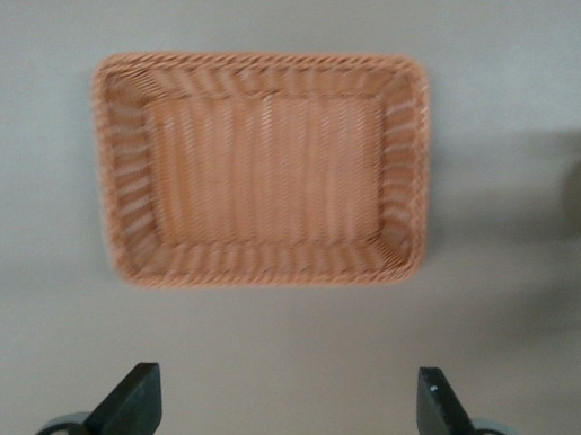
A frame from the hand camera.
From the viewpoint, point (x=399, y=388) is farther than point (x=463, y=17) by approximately 87 millimetres.
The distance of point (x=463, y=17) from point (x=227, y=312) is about 452 millimetres.
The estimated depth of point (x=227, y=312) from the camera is 558 millimetres.
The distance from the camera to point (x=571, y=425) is 592 millimetres.
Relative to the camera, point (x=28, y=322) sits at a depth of 558 millimetres.
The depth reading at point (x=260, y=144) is 516 millimetres.
